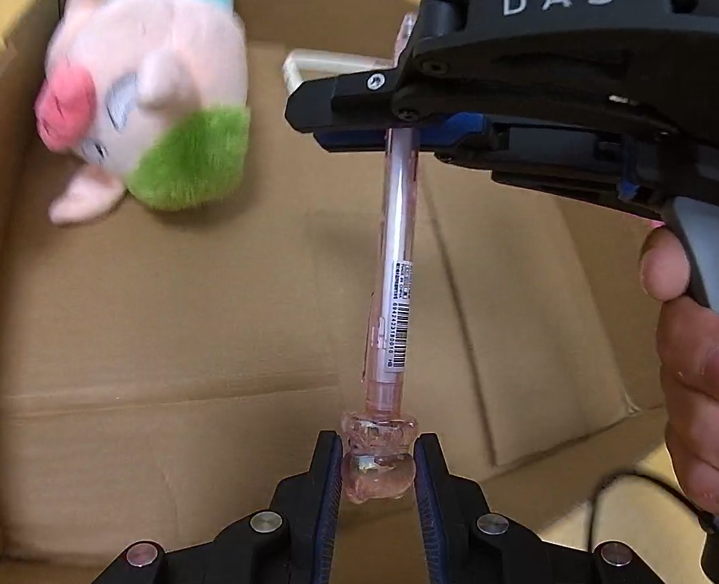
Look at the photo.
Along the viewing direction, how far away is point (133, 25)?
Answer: 5.1in
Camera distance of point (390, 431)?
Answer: 4.4in
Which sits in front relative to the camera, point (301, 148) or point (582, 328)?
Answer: point (301, 148)
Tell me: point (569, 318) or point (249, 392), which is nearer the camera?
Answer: point (249, 392)
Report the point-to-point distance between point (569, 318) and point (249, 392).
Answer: 9.4in
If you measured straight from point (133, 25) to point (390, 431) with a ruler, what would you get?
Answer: 7.5in
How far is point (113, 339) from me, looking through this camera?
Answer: 6.1in
